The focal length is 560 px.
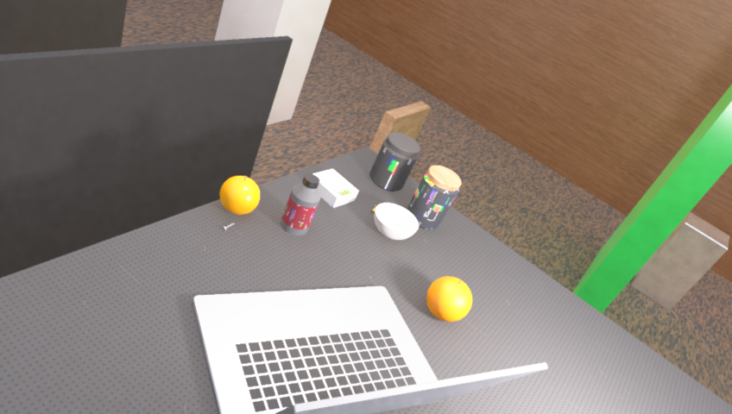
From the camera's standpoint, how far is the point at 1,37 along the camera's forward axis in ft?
5.873

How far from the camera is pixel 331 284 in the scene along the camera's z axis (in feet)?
3.277

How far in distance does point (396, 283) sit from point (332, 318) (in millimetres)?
193

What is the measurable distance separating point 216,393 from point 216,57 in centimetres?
86.2

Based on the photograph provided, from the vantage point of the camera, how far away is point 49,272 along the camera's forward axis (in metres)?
0.799

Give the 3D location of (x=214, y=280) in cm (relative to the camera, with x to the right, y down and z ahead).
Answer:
(-24.3, 11.8, 90.3)

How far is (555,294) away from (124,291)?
880 millimetres

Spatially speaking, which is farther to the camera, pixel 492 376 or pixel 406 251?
pixel 406 251

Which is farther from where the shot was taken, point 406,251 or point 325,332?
point 406,251

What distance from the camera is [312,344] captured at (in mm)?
855

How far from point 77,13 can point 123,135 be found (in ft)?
3.201

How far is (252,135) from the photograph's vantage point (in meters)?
1.644

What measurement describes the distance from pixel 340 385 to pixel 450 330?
27.9cm

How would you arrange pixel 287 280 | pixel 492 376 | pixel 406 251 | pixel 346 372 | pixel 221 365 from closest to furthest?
1. pixel 492 376
2. pixel 221 365
3. pixel 346 372
4. pixel 287 280
5. pixel 406 251

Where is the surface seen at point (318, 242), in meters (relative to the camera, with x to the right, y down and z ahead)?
(-0.092, 0.069, 1.078)

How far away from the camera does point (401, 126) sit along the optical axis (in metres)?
2.600

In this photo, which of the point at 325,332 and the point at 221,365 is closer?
the point at 221,365

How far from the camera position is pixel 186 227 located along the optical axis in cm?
97.8

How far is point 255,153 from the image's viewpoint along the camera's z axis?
1713 millimetres

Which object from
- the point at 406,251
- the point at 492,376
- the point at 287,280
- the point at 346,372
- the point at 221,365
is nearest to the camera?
the point at 492,376

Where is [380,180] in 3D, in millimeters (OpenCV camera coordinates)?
(33, -62, 1315)

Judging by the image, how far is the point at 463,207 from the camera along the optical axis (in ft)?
9.159

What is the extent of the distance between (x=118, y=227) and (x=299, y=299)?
725 millimetres
